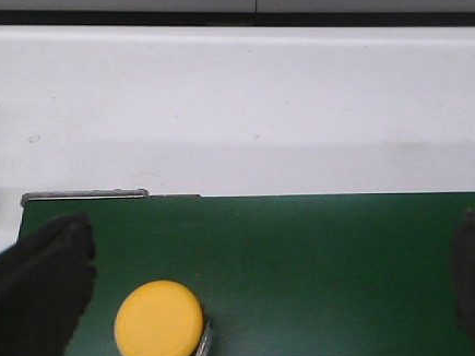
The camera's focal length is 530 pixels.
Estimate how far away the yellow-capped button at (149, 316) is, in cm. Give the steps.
Real size ≈ 4.0 cm
Edges: (127, 297), (190, 353)
Size in the image = √((190 − 127)² + (353 − 297)²) = 84 px
Depth = focal length × real size ÷ size in the image = 530 × 4.0 ÷ 84 = 25.2 cm
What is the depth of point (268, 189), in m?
0.419
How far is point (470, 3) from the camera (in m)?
0.500
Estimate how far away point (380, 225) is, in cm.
33.8
